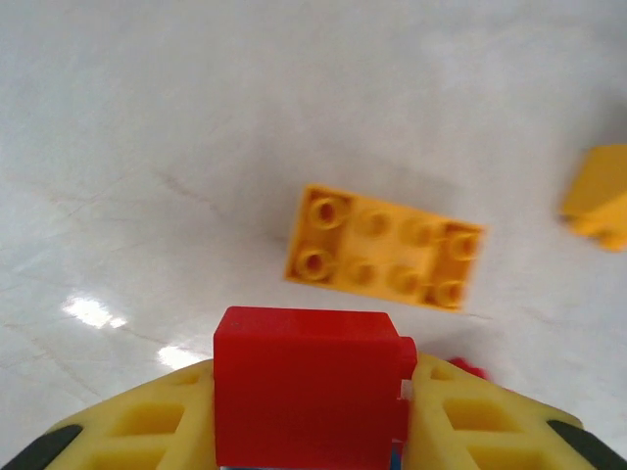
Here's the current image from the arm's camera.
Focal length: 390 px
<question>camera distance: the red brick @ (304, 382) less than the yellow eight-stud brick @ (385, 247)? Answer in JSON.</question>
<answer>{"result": true}</answer>
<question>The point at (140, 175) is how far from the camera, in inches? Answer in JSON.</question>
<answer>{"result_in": 4.9}</answer>
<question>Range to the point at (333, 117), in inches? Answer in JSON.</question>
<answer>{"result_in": 5.3}</answer>
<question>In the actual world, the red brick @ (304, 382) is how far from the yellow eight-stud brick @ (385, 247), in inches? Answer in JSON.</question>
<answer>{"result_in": 2.5}</answer>
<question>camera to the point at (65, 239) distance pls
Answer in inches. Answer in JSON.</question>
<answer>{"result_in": 4.9}</answer>
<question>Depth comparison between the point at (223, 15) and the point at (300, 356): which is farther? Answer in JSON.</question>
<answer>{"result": "point at (223, 15)"}</answer>
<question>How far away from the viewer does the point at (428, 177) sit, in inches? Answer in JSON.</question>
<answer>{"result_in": 5.6}</answer>
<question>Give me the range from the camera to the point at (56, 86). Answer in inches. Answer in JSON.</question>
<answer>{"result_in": 4.6}</answer>
